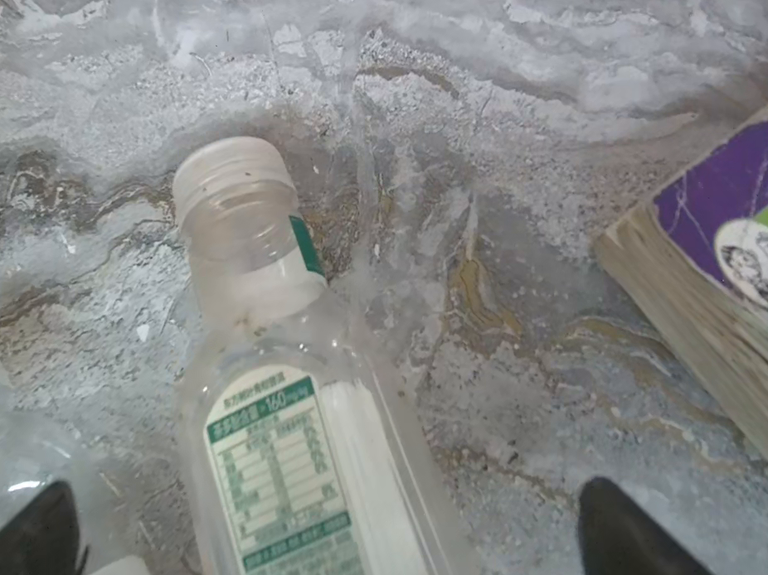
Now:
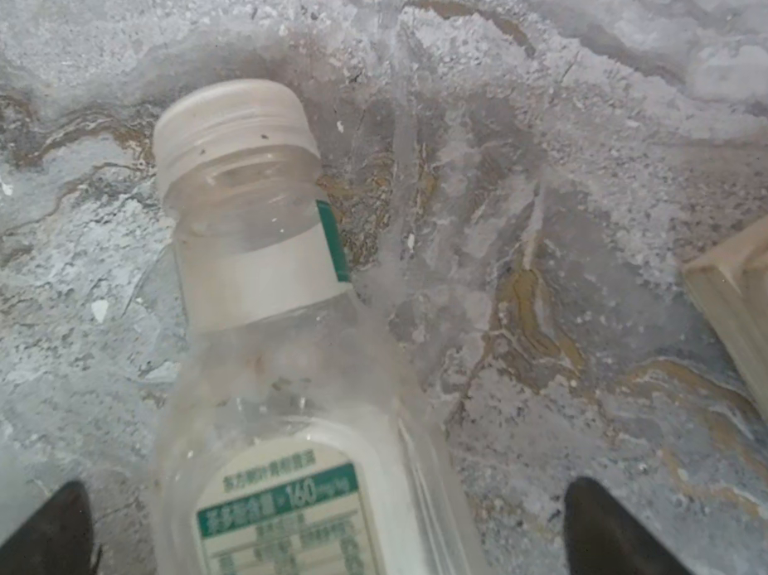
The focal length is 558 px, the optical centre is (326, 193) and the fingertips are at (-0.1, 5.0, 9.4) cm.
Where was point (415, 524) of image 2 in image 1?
[360, 417]
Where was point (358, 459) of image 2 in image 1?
[315, 374]
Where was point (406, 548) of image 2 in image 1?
[352, 432]
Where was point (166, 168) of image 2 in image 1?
[182, 208]
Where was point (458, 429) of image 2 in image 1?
[427, 394]
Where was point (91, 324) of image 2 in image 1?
[137, 344]
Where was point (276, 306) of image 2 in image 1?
[261, 289]
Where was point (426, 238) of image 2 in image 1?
[388, 245]
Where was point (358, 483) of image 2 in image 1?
[314, 389]
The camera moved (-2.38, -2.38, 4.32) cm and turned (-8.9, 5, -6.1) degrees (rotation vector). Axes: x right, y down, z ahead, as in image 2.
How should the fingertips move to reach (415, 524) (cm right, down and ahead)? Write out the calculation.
Match in image 1: (360, 417)
Lens distortion: small
Corrected for the turn = (360, 417) rotated by (8.9, -5, 6.1) degrees = (292, 321)
Shift in y = 321 - 524 = -203 px
Pixels from centre = 321 - 193 = 128 px
Depth = (focal length * move down - pixels from centre * move ahead) / shift = (558 * (-2.38) - 128 * 4.32) / (-203) = (-1328.04 - 552.96) / (-203) = -1881 / (-203) = 9.3 cm
Right of the camera ~ 1.5 cm
Down from the camera ~ 5.2 cm
Offset = (right, down, depth) - fingertips = (1.5, 5.2, 9.3) - (-0.1, 5.0, 9.4) = (1.6, 0.2, -0.1) cm
Between the fingers? yes
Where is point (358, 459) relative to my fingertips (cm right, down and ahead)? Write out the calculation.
Match in image 1: (315, 374)
Lens distortion: small
Corrected for the turn = (315, 374) rotated by (8.9, -5, 6.1) degrees = (253, 278)
Shift in y = 278 - 459 = -181 px
Pixels from centre = 278 - 193 = 85 px
Depth = (focal length * move down - pixels from centre * move ahead) / shift = (558 * (-2.38) - 85 * 4.32) / (-181) = (-1328.04 - 367.2) / (-181) = -1695.24 / (-181) = 9.4 cm
Right of the camera ~ 0.5 cm
Down from the camera ~ 4.2 cm
Offset = (right, down, depth) - fingertips = (0.5, 4.2, 9.4) - (-0.1, 5.0, 9.4) = (0.6, -0.8, 0.0) cm
Between the fingers? yes
